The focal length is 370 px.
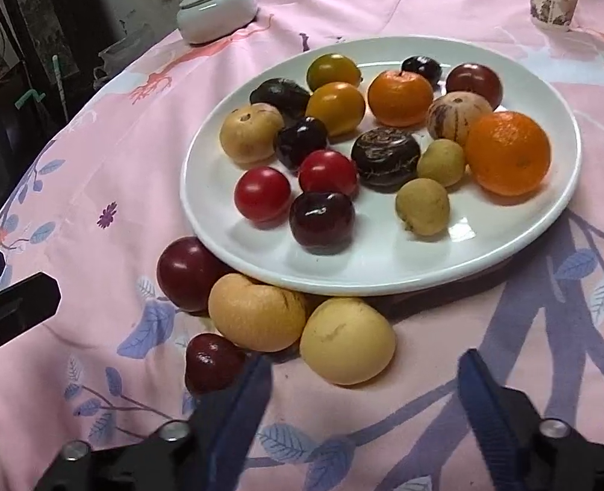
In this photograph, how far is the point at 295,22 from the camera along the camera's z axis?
1.503 ft

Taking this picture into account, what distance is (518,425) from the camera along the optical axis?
67 millimetres

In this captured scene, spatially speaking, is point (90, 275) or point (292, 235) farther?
point (90, 275)

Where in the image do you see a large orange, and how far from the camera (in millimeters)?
(507, 152), 159 millimeters

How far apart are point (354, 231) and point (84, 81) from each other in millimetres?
1748

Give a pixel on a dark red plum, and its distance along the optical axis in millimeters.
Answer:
[187, 273], 181 millimeters

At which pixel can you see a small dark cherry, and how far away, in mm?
(212,362), 155 mm

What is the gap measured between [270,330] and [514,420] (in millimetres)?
107

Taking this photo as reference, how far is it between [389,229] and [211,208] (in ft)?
0.349

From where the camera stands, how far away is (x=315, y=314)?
15.0cm

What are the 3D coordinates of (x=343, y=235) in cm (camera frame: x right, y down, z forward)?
(2.1, -0.5, 18.5)

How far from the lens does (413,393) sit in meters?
0.144

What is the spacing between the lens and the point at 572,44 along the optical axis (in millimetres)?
278

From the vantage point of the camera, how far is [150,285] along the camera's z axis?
0.227 meters

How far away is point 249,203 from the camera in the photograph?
0.204 m

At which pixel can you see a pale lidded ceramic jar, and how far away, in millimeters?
(217, 10), 493 millimeters

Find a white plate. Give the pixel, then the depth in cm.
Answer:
(521, 243), 13.4 cm

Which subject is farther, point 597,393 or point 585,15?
point 585,15

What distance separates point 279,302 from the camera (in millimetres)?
156

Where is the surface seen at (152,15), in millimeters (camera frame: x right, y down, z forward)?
(-690, -979, 1286)

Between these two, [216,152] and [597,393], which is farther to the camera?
[216,152]

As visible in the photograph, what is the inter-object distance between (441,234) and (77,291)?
0.261 metres
